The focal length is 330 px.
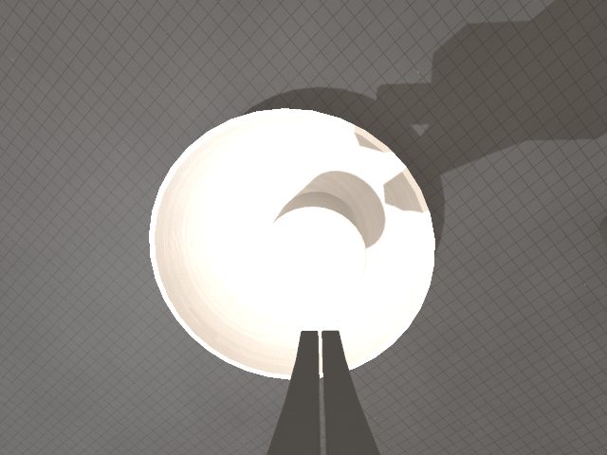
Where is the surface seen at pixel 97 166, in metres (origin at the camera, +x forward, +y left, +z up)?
(0.216, 0.137, 0.041)

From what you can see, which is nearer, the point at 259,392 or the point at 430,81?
the point at 430,81

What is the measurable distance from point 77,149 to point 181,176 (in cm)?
9.3

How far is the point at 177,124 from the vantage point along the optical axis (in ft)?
0.671

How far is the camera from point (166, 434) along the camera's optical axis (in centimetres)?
27.4

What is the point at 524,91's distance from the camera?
185 millimetres

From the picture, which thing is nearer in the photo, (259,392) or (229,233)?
(229,233)

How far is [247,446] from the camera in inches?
10.67

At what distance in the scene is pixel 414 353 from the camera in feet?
0.771

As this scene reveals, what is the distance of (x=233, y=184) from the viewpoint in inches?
7.93

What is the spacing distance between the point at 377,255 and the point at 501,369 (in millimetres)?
130

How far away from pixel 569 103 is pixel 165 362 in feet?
1.053

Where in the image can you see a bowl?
(236, 213)

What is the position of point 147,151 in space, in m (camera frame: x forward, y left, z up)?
(0.211, 0.101, 0.049)

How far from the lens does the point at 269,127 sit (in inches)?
6.76

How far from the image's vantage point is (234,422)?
0.265 m

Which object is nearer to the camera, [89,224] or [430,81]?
[430,81]

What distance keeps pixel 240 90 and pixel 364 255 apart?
0.123 m
